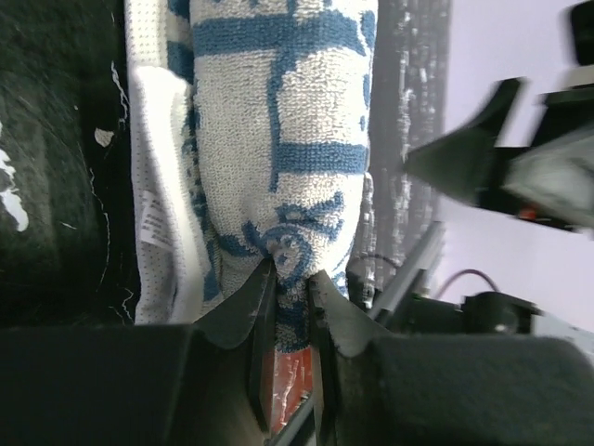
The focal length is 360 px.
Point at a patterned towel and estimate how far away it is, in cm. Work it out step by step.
Location: (251, 123)
Edge pixels: (137, 175), (362, 175)
Apparent span = 362 - 137 = 225 px
Physical span ≈ 7.6 cm
Distance from the camera = focal length · physical span / apparent span = 360 · 7.6 / 225 = 12.2 cm
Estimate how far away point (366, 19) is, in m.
0.121
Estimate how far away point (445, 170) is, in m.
0.255
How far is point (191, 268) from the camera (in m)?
0.126
